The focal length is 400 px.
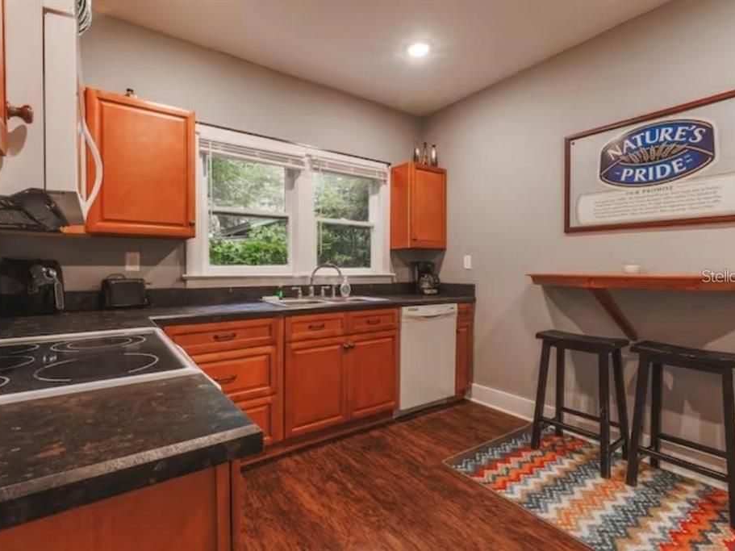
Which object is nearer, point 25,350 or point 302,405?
point 25,350

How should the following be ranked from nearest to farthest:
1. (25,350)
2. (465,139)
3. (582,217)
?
1. (25,350)
2. (582,217)
3. (465,139)

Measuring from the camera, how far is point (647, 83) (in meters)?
2.39

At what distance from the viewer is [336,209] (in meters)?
3.45

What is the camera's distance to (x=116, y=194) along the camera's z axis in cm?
214

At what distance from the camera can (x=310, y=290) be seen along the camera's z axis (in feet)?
10.5

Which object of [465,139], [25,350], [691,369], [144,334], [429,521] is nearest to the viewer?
[25,350]

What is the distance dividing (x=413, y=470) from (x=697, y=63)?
276cm

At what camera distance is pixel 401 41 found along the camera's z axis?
2628 mm

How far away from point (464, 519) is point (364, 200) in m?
2.63

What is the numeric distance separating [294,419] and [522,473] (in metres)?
1.36

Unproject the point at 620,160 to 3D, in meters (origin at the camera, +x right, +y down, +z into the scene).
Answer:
(1.58, -0.72, 2.50)

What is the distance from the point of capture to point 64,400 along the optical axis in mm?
789

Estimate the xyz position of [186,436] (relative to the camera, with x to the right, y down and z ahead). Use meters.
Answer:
(-0.29, 0.26, 0.64)

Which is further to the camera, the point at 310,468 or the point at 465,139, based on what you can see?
the point at 465,139

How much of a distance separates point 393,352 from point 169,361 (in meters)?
2.02

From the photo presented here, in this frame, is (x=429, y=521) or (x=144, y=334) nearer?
(x=144, y=334)

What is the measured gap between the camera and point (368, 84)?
10.6 ft

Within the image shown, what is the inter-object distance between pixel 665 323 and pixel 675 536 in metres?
1.11

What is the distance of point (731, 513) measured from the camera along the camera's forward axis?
5.91ft

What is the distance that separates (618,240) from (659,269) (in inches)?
11.5

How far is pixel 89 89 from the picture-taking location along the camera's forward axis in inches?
81.2

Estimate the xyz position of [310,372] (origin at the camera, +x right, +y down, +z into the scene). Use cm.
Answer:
(-37, 62, 254)
